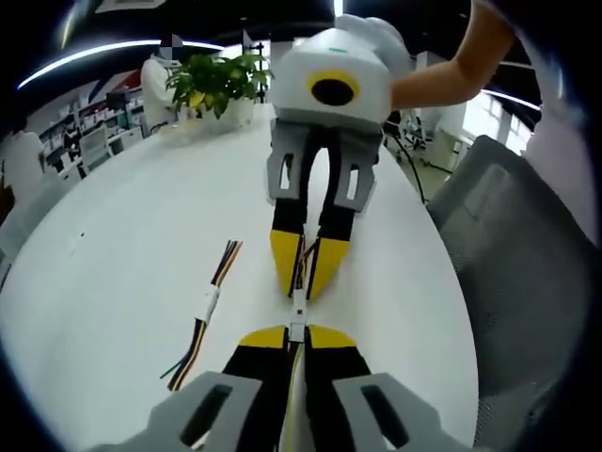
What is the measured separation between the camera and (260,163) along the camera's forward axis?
1.217 feet

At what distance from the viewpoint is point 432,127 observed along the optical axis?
8.521 ft

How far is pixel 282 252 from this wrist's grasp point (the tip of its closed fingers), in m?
0.041

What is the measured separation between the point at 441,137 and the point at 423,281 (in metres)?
3.692

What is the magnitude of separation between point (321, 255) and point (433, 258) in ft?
0.513

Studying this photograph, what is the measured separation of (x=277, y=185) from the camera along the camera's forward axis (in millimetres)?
135

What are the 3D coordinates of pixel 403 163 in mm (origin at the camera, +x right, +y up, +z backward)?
(1624, 1099, -2642)

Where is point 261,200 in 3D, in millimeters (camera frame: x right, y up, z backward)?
(-52, 47, -270)

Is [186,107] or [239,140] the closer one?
[239,140]

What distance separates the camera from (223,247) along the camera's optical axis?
20.0 centimetres

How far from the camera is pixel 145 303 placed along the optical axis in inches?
5.46

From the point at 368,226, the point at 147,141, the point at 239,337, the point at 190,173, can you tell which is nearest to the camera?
the point at 239,337

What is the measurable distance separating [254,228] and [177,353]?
156mm

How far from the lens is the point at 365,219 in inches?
9.66

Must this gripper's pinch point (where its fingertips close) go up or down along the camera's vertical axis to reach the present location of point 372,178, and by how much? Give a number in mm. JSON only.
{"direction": "up", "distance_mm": 91}

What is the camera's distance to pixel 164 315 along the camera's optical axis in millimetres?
134

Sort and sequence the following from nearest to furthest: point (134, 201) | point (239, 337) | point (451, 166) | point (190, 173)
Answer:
point (239, 337) < point (134, 201) < point (190, 173) < point (451, 166)

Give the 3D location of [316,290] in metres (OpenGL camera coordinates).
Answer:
(0.012, -0.041, -0.141)

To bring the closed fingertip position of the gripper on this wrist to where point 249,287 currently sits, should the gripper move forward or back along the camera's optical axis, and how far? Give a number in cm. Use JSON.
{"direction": "forward", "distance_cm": 4.2}

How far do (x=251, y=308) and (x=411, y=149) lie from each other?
390.9cm

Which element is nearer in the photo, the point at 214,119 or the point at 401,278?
the point at 401,278

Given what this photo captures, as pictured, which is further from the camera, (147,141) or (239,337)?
(147,141)

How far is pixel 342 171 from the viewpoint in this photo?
0.135m

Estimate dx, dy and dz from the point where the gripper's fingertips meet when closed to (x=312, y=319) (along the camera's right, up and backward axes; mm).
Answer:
(13, -17, -22)

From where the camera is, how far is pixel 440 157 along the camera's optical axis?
2644 mm

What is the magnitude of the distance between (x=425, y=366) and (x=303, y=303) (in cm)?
11.7

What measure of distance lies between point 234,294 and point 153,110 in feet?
4.838
